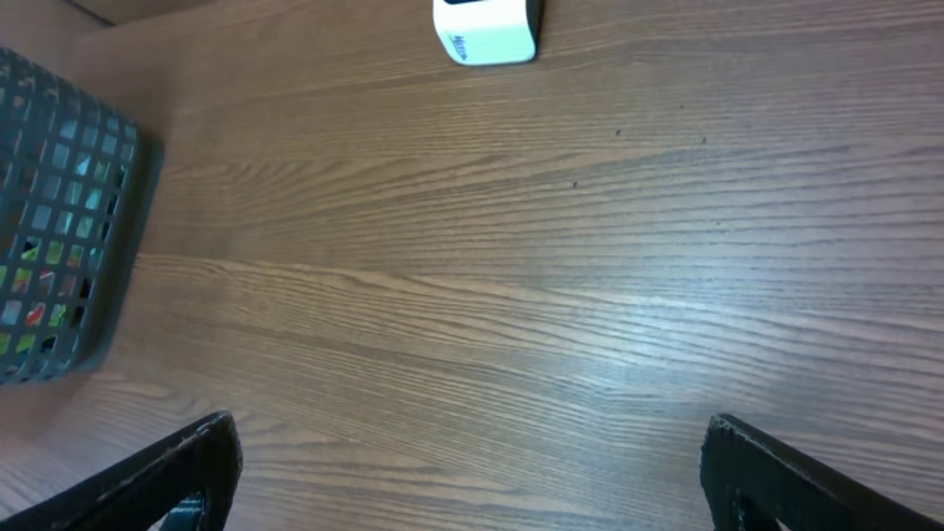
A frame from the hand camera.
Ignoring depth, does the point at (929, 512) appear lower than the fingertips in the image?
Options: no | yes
yes
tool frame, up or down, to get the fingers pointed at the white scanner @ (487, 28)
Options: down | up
up
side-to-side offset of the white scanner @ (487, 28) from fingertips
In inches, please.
0.6 inches right.
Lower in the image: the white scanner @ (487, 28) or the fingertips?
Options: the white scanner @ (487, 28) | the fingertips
the fingertips
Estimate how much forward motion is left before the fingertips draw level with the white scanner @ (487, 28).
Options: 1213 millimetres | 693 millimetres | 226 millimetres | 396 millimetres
396 millimetres
